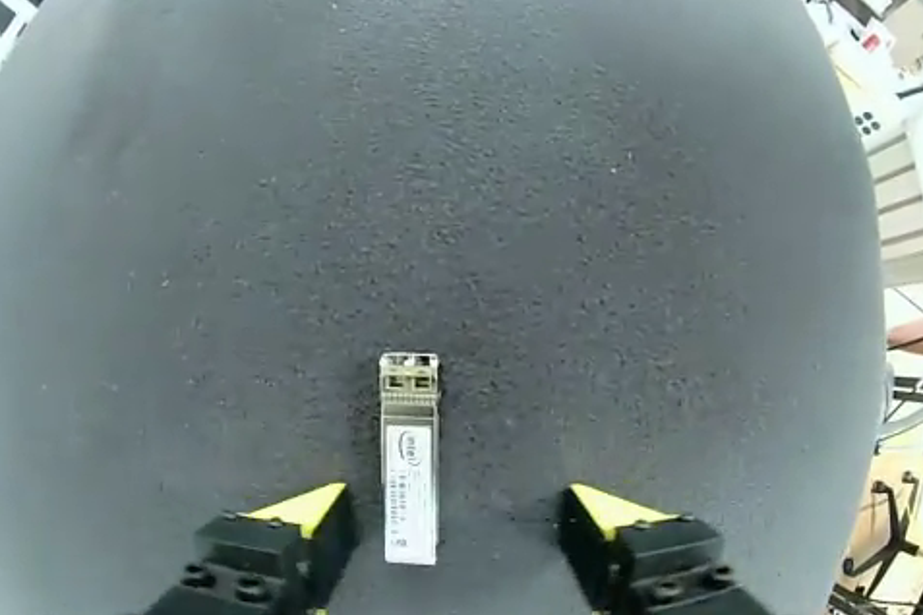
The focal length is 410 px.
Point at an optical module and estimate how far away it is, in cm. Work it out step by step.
Position in the image: (409, 482)
Edges: (380, 459), (438, 459)
Apparent span = 438 - 380 = 58 px
Real span ≈ 1.4 cm
Distance from the camera = focal length * real span / apparent span = 410 * 1.4 / 58 = 9.9 cm
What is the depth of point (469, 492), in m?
0.097
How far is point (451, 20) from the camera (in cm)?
10.7
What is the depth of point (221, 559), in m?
0.063
